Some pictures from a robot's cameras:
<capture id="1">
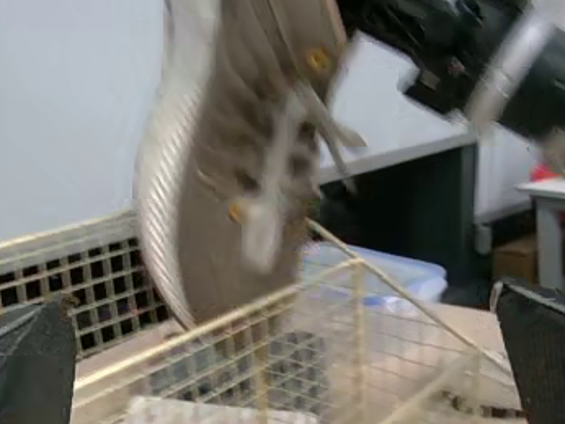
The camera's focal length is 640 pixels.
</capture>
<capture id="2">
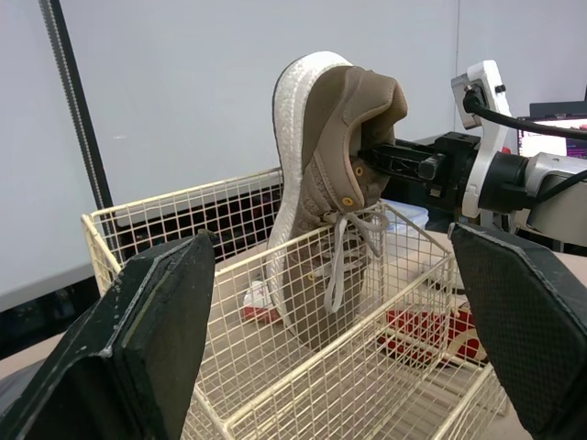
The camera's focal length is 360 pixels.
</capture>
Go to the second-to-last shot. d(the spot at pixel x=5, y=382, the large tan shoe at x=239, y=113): 18.0cm
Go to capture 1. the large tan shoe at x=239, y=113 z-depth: 23.8cm
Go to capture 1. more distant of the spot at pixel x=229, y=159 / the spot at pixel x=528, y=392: the spot at pixel x=229, y=159
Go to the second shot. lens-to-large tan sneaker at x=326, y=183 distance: 25.5cm
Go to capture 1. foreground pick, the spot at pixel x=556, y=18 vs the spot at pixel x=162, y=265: the spot at pixel x=162, y=265
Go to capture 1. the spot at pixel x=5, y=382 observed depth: 6.7cm
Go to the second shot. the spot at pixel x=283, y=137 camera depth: 26.8cm
